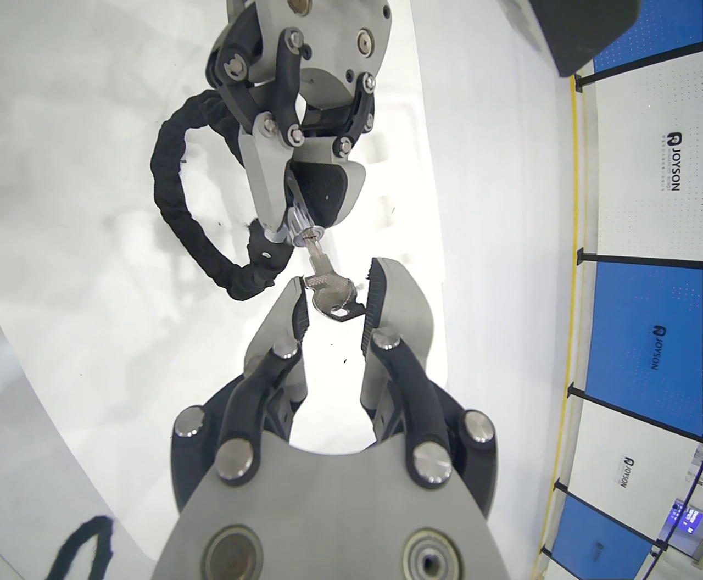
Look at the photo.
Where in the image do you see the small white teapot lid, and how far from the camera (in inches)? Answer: No small white teapot lid in view, so I can't say.
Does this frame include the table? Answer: Yes
